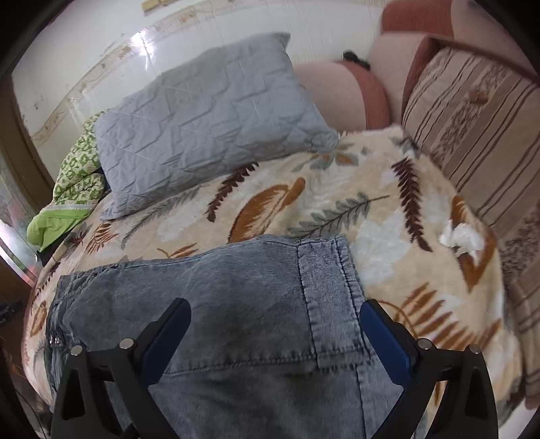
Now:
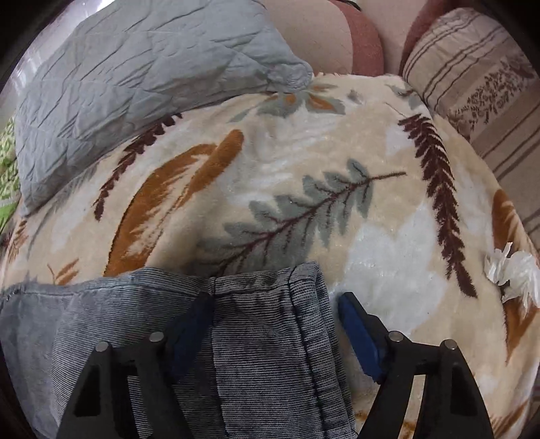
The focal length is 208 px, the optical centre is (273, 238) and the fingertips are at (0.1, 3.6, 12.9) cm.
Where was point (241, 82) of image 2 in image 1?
[295, 145]
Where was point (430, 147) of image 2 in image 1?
[408, 179]
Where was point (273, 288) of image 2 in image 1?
[329, 240]
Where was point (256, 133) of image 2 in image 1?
[311, 179]
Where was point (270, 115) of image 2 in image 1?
[317, 168]
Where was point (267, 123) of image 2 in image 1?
[316, 173]
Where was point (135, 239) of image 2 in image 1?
[248, 230]
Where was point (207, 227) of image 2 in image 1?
[291, 223]
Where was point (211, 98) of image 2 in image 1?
[276, 154]
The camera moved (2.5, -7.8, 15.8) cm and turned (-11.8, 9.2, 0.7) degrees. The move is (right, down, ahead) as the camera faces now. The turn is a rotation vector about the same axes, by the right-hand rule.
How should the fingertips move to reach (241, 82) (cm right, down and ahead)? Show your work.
Same point in image 1: (295, 145)
Lens distortion: too large to triangulate
Depth by eye: about 21.7 cm
Right of the camera: about -4.3 cm
Down from the camera: about -20.8 cm
From the fingertips = (right, down, depth) - fingertips = (-4.3, -20.8, 21.7) - (0.1, 3.6, 12.9) = (-4.4, -24.4, 8.8) cm
Between the fingers? no
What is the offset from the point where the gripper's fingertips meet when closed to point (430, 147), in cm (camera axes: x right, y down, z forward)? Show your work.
Same point in image 1: (408, 179)
Lens distortion: too large to triangulate
Depth by eye: about 16.5 cm
Right of the camera: about 17.4 cm
Down from the camera: about -10.1 cm
From the fingertips = (right, down, depth) - fingertips = (17.4, -10.1, 16.5) - (0.1, 3.6, 12.9) = (17.3, -13.7, 3.6) cm
Between the fingers? no
